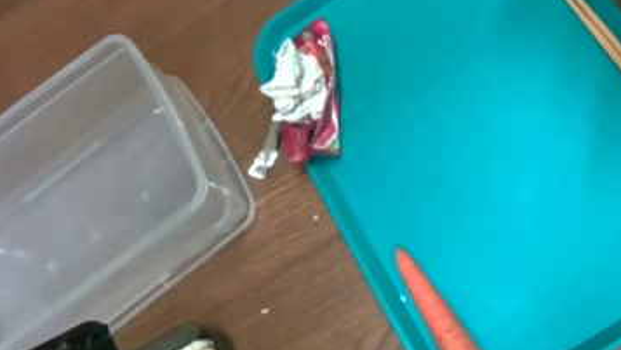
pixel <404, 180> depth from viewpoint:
49.2 cm
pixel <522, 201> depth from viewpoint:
45.1 cm
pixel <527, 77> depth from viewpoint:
47.2 cm
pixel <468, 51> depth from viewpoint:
49.7 cm
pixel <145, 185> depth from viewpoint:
58.3 cm
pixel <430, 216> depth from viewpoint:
47.7 cm
